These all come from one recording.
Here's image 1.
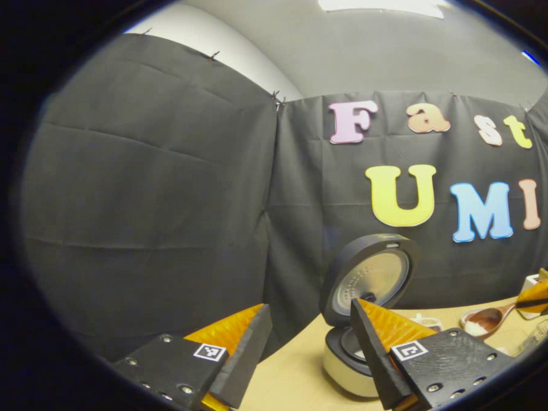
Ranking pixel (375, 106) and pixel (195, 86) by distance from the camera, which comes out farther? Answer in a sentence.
Pixel (375, 106) is the farther one.
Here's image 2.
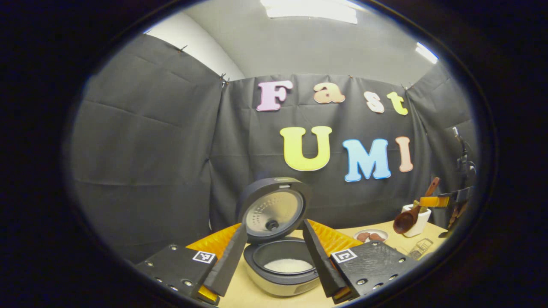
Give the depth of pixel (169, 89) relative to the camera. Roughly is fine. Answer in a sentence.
I'd estimate 64cm.
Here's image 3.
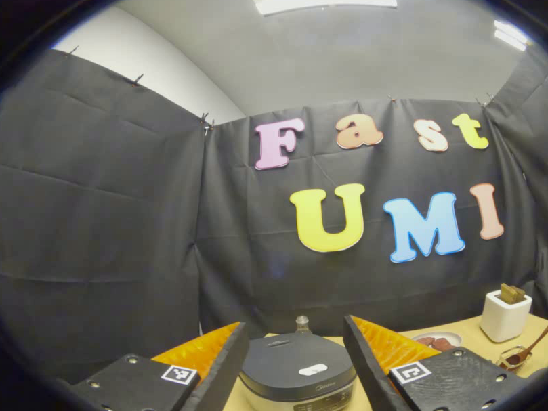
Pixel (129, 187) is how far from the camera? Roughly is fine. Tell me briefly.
88cm or so.
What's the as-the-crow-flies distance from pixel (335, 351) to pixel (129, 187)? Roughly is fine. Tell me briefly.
Approximately 109cm.
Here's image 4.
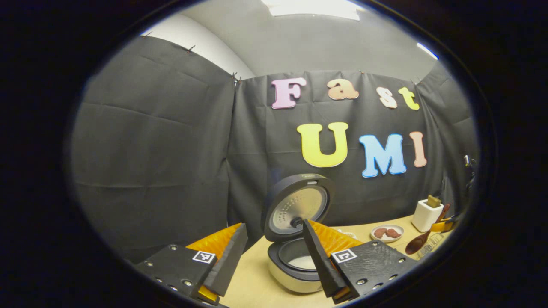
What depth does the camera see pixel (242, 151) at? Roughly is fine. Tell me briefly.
105cm, roughly.
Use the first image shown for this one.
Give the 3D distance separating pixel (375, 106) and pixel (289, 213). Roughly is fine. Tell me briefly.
Close to 93cm.
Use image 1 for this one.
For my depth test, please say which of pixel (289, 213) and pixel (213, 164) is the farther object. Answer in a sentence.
Pixel (289, 213), it's more distant.
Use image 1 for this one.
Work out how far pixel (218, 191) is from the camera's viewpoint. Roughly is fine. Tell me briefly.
Close to 91cm.
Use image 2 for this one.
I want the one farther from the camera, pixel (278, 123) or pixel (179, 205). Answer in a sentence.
Pixel (278, 123) is further away.
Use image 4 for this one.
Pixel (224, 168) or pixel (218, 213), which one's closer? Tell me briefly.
Should be pixel (218, 213).
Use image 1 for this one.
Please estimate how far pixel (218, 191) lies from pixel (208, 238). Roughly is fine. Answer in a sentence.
They're about 25cm apart.
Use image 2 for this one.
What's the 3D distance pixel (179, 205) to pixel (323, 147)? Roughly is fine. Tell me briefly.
Close to 107cm.
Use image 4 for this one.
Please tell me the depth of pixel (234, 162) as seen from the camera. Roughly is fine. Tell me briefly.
105cm, roughly.
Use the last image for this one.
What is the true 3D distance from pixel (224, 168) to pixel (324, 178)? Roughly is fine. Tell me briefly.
About 84cm.
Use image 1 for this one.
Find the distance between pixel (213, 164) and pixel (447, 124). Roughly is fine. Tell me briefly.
Estimated: 132cm.
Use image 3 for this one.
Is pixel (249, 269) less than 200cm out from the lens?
Yes.
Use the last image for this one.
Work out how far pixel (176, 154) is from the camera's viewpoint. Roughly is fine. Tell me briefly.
Depth: 67cm.
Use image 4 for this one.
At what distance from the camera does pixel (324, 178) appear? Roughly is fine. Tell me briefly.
Approximately 37cm.
